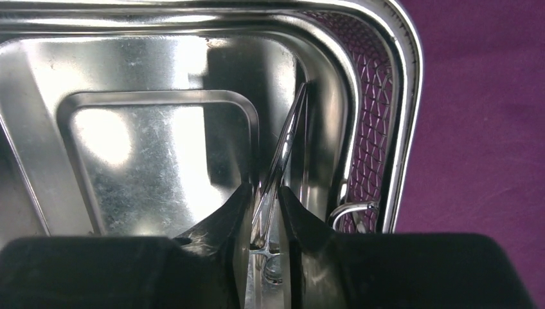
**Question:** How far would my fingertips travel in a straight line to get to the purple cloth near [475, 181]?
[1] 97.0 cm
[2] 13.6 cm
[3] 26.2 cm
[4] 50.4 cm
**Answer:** 2

